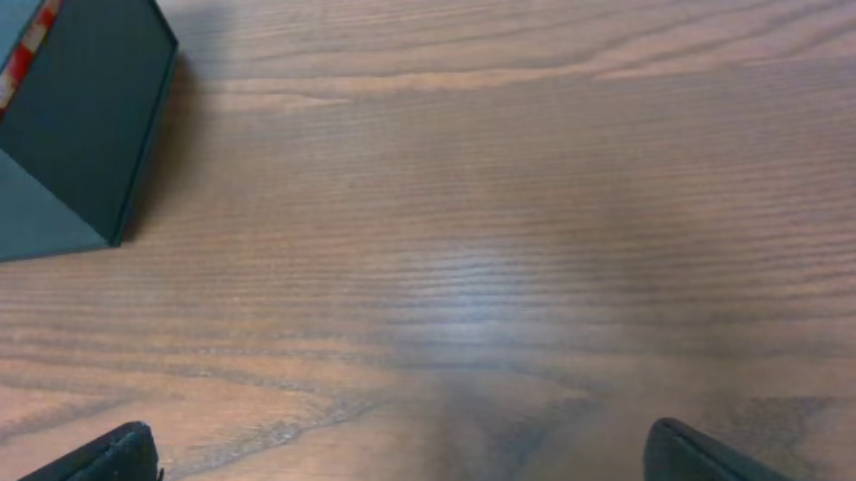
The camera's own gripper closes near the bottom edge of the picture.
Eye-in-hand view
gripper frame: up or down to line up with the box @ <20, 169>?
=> up
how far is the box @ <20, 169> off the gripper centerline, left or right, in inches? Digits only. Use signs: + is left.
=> 6.2
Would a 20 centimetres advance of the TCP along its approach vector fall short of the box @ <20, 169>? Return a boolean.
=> False
